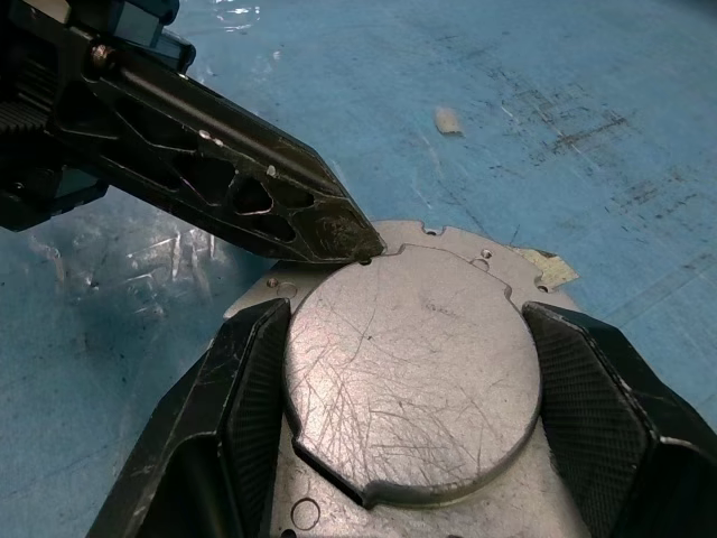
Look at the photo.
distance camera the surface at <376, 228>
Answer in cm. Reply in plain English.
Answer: 12.2 centimeters.
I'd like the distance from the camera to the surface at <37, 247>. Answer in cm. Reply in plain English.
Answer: Close to 15.4 centimeters.
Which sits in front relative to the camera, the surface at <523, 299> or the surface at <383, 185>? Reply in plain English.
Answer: The nearer one is the surface at <523, 299>.
